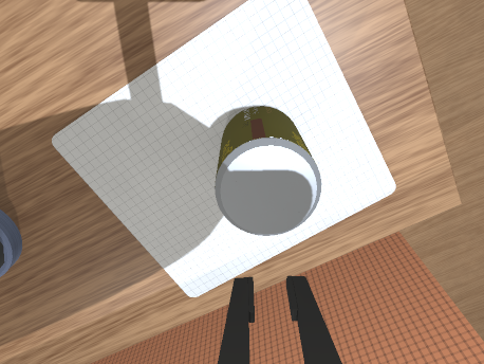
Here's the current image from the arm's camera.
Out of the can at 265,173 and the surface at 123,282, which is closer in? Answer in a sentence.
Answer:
It's the can at 265,173.
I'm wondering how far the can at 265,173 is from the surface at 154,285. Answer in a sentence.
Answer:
My estimate is 24.1 cm.
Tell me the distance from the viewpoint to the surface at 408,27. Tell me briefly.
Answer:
Roughly 31.5 cm.
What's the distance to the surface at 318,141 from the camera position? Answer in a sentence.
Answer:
I'd say 35.1 cm.
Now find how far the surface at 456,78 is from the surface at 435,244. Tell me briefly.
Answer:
59.5 cm
